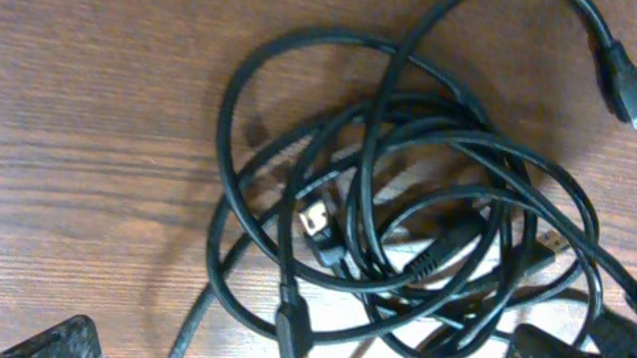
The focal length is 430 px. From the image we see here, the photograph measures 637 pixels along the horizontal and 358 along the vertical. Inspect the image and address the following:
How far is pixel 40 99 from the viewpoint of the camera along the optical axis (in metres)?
0.15

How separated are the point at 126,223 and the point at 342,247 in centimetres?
9.0

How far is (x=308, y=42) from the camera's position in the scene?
16.2cm

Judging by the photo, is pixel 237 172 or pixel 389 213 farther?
pixel 389 213

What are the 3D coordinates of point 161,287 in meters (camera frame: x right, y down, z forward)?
(-0.067, 0.046, 0.181)

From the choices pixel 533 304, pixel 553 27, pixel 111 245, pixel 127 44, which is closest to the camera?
pixel 127 44

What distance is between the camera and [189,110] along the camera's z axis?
6.33 inches

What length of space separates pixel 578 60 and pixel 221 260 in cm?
18.4

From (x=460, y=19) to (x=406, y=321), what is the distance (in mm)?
127

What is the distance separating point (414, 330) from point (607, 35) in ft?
0.54

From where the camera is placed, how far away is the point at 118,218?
0.547 feet

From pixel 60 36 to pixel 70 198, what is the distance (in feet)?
0.19

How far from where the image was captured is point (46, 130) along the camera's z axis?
0.15 meters

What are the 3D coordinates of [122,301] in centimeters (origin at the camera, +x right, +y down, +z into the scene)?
(-8.3, 5.2, 17.8)

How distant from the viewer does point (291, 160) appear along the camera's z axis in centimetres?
17.8

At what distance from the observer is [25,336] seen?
0.17m

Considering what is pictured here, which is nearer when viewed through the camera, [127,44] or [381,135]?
[127,44]

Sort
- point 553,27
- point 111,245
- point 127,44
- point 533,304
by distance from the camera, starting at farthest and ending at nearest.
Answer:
point 533,304 > point 553,27 > point 111,245 > point 127,44

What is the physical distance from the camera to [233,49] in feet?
0.52

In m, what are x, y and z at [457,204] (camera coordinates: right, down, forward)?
(0.066, 0.012, 0.205)

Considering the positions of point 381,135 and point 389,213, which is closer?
point 381,135

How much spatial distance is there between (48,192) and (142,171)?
0.113 ft

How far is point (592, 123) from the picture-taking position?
213 mm
